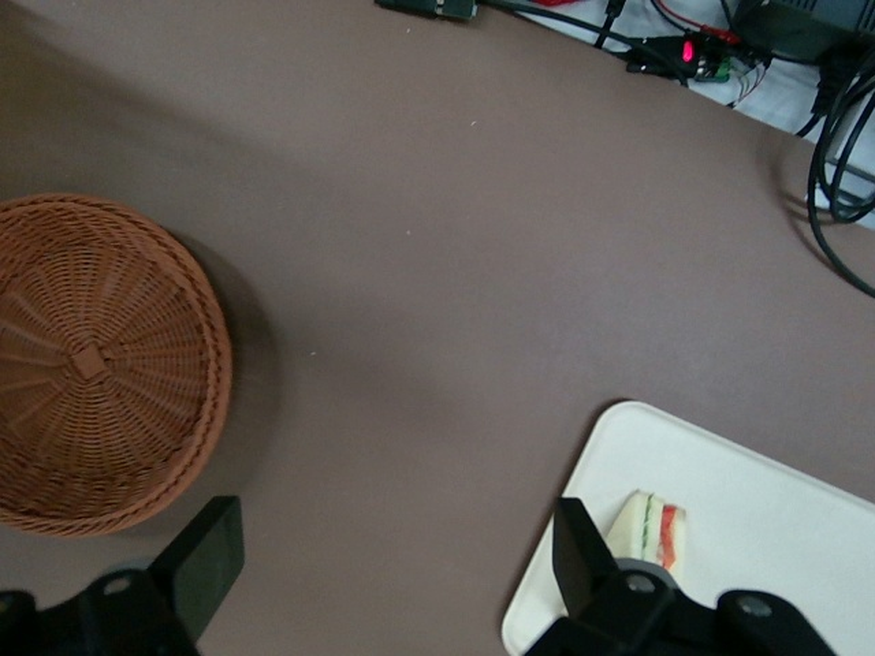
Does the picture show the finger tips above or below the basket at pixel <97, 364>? Below.
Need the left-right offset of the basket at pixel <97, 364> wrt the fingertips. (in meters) 0.30 m left.
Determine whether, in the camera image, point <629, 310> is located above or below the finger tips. Above.
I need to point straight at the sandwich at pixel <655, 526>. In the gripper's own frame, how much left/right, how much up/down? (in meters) 0.21 m right; 0.17 m down.
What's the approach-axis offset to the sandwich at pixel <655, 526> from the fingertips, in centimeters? Approximately 28 cm.
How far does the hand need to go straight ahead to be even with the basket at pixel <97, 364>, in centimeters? Approximately 32 cm.
